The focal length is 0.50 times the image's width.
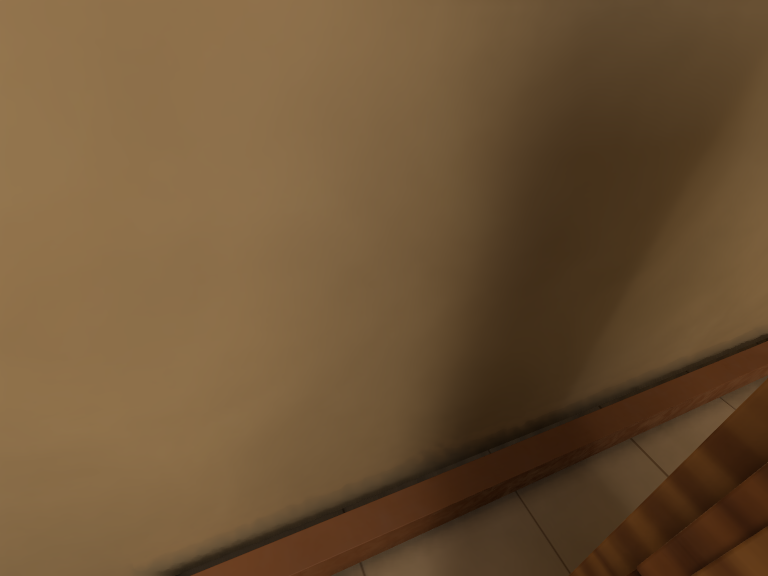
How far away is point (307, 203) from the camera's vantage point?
44.6 cm

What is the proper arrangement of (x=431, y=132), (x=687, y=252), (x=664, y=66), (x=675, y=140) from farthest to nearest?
(x=687, y=252) > (x=675, y=140) > (x=664, y=66) > (x=431, y=132)

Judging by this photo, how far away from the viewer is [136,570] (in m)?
0.750

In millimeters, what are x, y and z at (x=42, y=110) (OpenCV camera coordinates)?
(-267, -139, 310)

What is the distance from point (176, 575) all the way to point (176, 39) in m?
0.974

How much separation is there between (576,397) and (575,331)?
342mm

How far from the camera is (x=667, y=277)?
90.9cm

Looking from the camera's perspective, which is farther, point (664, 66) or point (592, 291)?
point (592, 291)

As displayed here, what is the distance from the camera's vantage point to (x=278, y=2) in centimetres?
32.9

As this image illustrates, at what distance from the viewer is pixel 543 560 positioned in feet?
2.920

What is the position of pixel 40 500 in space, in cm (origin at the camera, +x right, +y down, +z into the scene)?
(-47.5, 29.4, 55.0)

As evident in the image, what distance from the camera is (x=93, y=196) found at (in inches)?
14.12

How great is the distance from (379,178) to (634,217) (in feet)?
1.712

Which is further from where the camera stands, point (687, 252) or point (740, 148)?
point (687, 252)

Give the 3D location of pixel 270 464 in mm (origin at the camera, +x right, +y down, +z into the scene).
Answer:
(-206, 320, 719)

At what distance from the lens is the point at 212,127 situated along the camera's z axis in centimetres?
36.4

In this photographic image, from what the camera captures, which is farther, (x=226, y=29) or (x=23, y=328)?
(x=23, y=328)

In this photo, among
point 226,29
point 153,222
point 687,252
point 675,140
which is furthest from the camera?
point 687,252

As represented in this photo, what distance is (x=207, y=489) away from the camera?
0.688 metres

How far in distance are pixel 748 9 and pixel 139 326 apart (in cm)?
88.0

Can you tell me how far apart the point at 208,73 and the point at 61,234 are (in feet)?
0.660

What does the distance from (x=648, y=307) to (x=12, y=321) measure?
116.0cm

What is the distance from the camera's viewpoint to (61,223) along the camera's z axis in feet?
1.185
